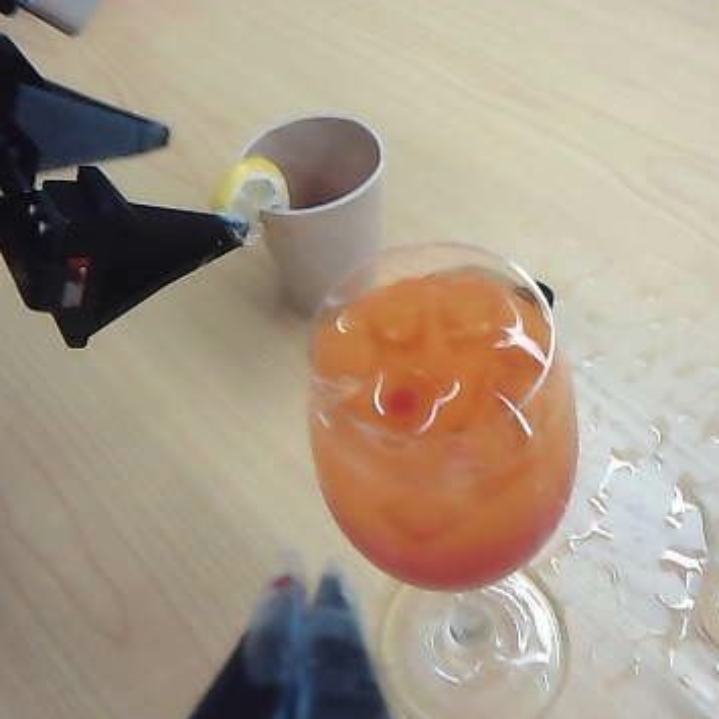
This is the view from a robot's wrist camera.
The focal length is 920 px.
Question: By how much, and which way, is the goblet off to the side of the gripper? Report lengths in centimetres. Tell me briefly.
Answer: Roughly 1.8 cm to the right for the goblet.

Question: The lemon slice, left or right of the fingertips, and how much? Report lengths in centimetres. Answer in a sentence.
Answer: I'd say 6.4 cm to the left.

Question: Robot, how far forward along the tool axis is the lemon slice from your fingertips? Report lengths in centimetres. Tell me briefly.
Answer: Around 31.6 cm to go.

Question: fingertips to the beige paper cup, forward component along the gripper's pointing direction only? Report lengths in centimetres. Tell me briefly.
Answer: 30.8 cm ahead.

